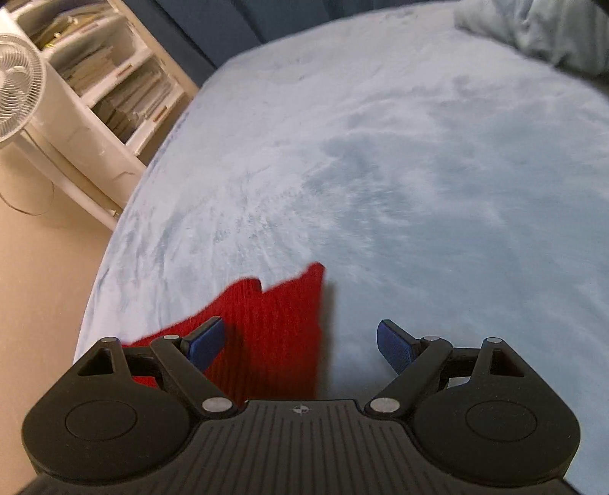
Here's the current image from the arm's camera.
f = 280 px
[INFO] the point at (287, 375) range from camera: 17.8 centimetres
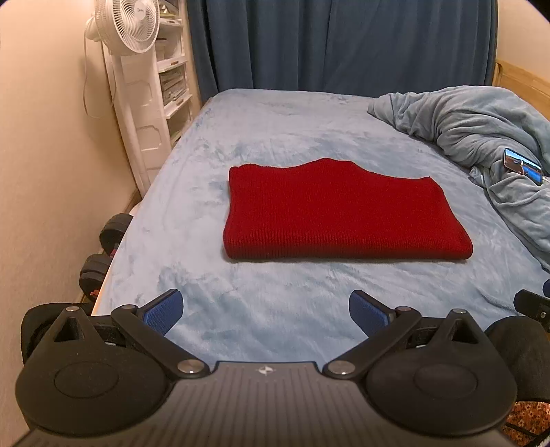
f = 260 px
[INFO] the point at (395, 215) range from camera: 47.8 centimetres
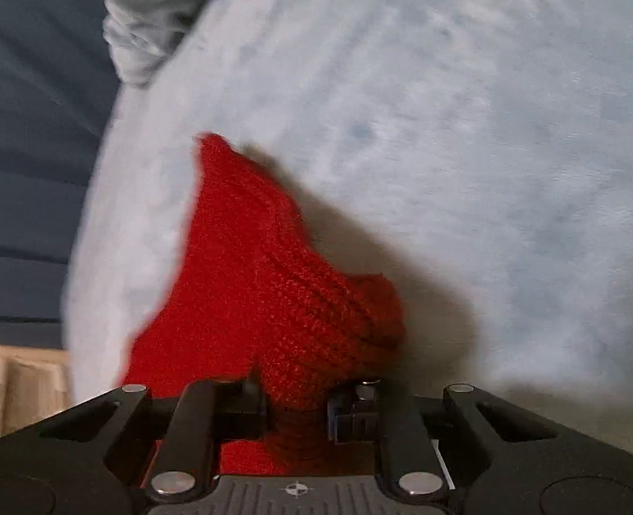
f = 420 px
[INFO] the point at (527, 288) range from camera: 13.4 centimetres
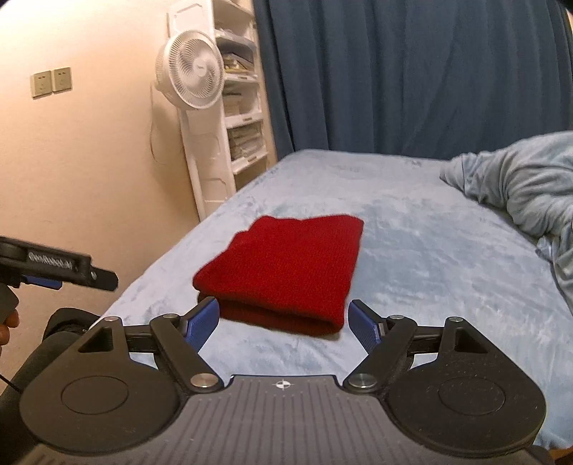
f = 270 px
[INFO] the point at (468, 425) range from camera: 3.5 centimetres
